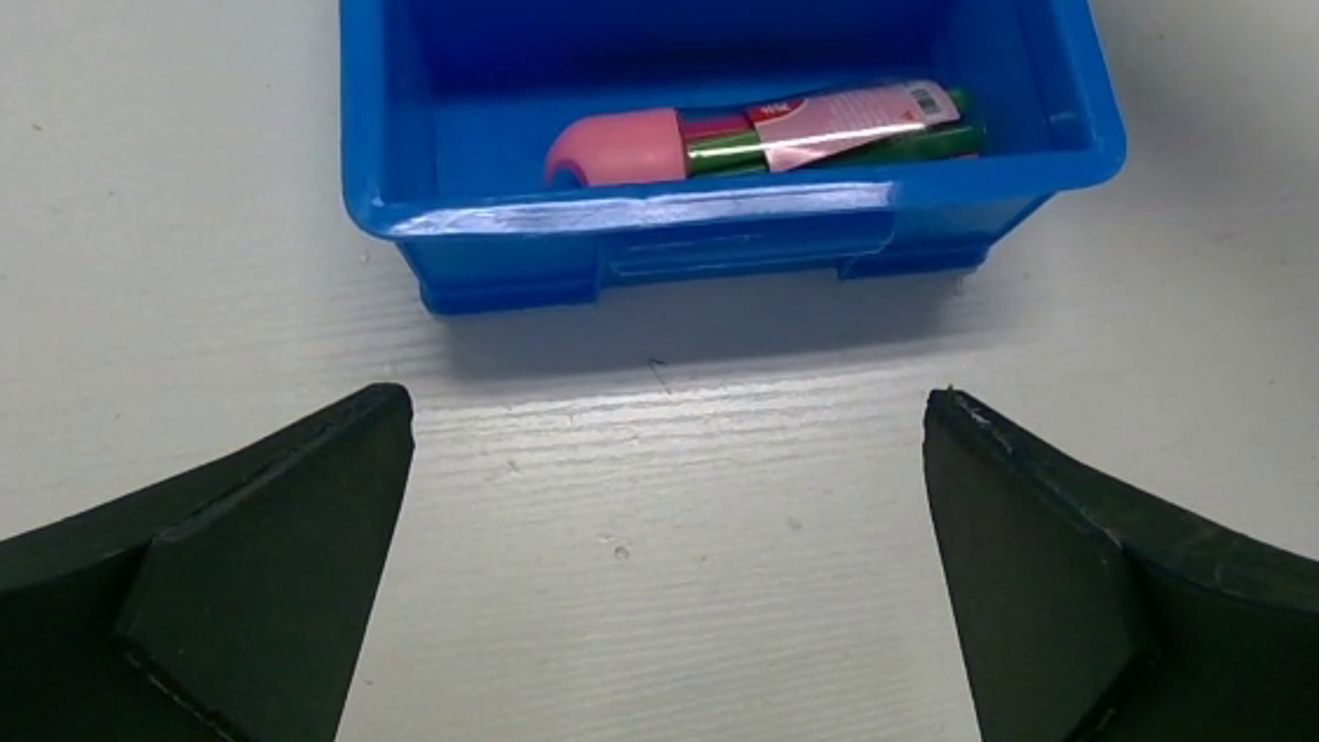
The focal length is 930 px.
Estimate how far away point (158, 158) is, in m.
0.303
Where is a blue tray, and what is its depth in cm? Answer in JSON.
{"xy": [475, 55], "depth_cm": 30.0}
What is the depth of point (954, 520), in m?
0.130
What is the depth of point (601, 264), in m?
0.274
